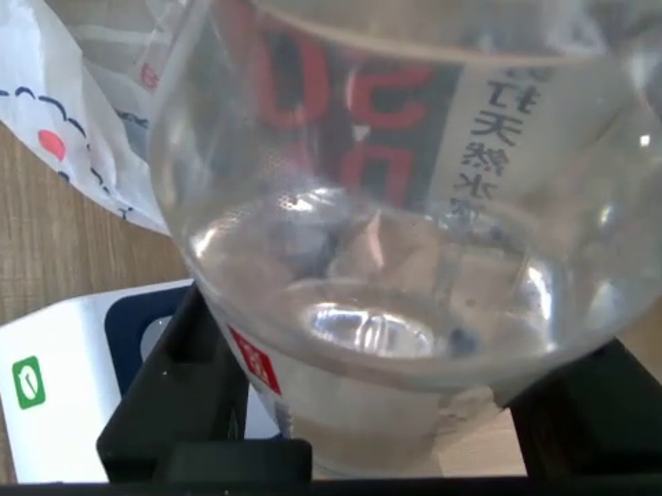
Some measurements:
- the spot at pixel (90, 190) depth estimate: 8.0 inches
- depth reading for the spot at pixel (59, 110): 7.4 inches
- the spot at pixel (13, 387) distance from viewpoint: 6.7 inches
- estimated depth of the spot at pixel (82, 69): 7.7 inches
- the spot at pixel (82, 368) to the spot at pixel (82, 69) straight line: 5.1 inches
- distance camera to the spot at pixel (82, 368): 6.2 inches
